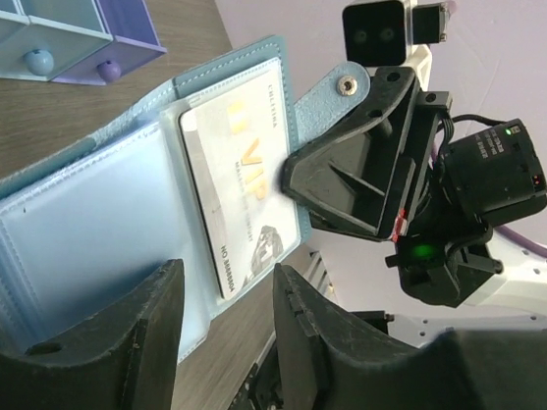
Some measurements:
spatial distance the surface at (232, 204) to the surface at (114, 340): 3.7 in
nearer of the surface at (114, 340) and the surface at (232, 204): The surface at (114, 340)
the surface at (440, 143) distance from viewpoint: 12.4 in
